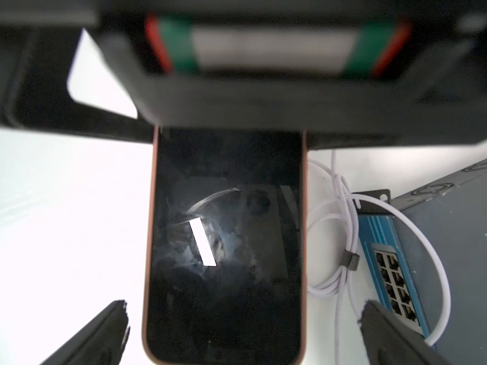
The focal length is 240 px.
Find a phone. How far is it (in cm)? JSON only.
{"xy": [226, 282], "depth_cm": 10.3}
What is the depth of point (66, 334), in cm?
17.0
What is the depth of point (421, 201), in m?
0.212
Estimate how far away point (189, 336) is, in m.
0.102
